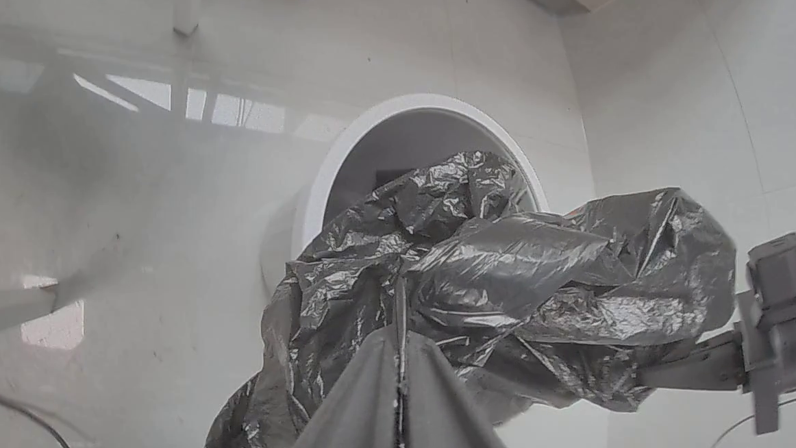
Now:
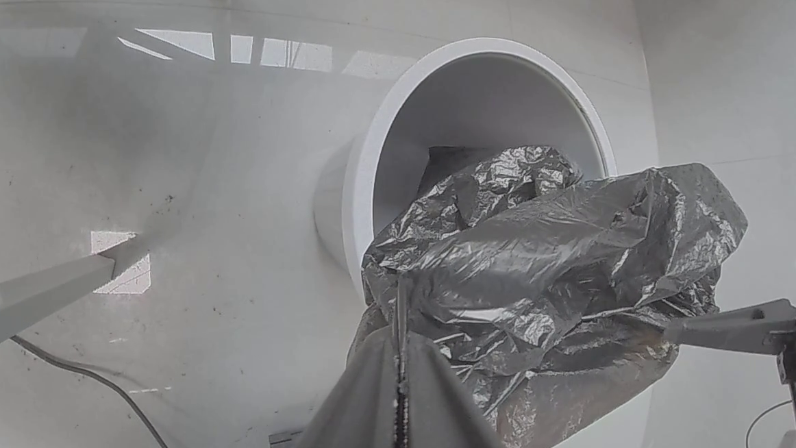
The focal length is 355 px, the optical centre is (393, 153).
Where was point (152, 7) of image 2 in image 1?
[118, 48]
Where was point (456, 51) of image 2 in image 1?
[402, 105]
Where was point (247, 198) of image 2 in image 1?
[194, 243]
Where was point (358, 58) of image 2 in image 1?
[310, 115]
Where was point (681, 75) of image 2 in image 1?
[617, 137]
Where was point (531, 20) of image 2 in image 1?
[474, 87]
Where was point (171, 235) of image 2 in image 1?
[115, 275]
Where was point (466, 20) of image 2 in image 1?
[414, 85]
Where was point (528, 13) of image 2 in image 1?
[472, 80]
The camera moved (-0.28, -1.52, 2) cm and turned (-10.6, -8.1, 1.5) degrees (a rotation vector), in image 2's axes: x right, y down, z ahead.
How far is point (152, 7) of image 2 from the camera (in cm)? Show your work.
In image 1: (118, 48)
Lens distortion: too large to triangulate
Depth by eye ≈ 36.1 cm
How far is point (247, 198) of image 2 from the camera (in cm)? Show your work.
In image 1: (194, 243)
Lens distortion: too large to triangulate
Depth by eye ≈ 38.2 cm
